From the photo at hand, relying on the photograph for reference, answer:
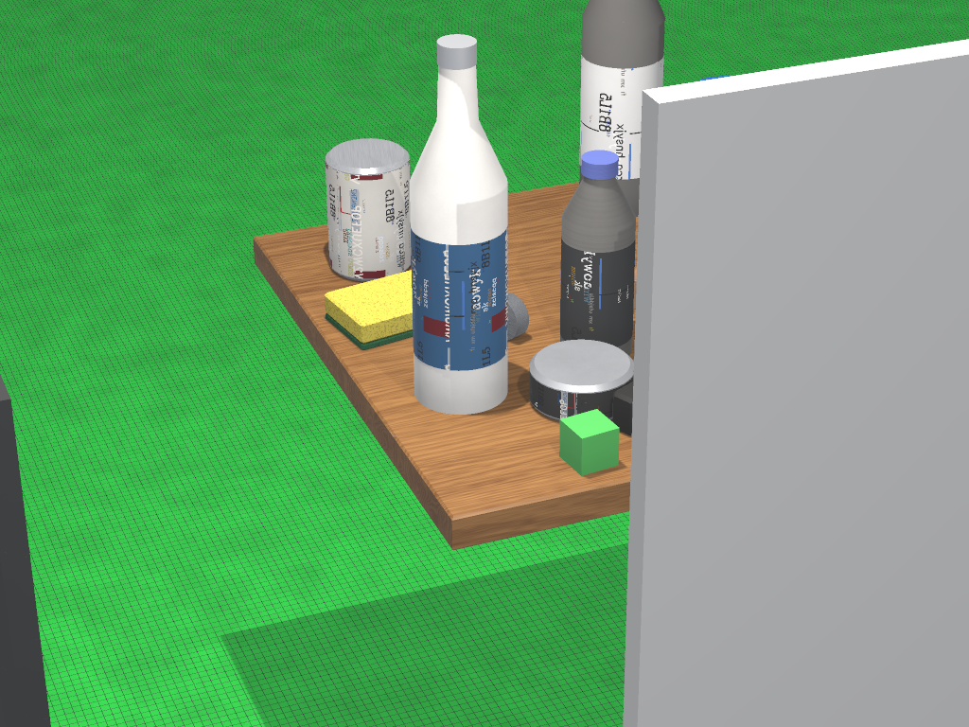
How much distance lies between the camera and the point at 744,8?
4.391 m

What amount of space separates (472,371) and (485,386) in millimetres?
20

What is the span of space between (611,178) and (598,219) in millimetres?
34

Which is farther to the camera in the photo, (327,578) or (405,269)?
(327,578)

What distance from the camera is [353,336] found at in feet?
6.242

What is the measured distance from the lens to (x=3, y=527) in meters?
1.516

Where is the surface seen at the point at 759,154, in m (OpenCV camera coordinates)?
(0.146, -0.111, 1.198)

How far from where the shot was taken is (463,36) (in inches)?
66.75

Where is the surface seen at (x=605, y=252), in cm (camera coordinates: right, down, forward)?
(9.7, -9.0, 181.8)

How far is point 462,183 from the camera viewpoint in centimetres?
170.7

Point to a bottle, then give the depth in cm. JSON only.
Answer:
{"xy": [598, 257], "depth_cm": 182.0}

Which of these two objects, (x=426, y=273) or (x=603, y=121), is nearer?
(x=426, y=273)

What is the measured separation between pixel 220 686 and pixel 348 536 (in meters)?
0.327

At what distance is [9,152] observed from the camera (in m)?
3.790

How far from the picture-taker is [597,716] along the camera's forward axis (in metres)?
2.440

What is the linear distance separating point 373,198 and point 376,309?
114mm

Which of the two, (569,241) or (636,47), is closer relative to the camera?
(569,241)

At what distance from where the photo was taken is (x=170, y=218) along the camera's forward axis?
3.559 m
